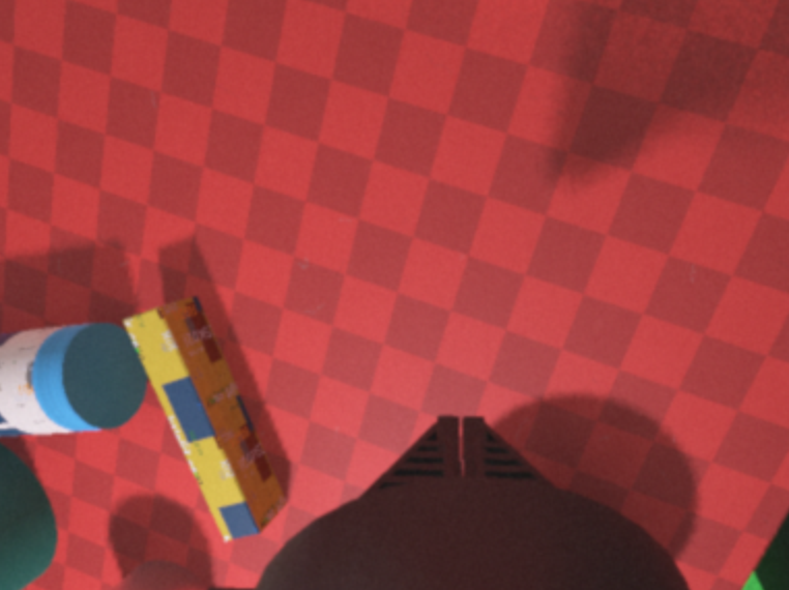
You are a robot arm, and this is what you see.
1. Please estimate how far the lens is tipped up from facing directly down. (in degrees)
19
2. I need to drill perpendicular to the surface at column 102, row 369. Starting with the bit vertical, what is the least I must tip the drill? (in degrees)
90
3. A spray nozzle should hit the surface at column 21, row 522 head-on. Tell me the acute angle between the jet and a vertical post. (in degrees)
90
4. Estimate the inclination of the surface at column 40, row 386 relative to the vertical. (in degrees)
80
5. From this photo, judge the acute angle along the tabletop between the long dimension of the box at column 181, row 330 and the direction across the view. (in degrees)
69
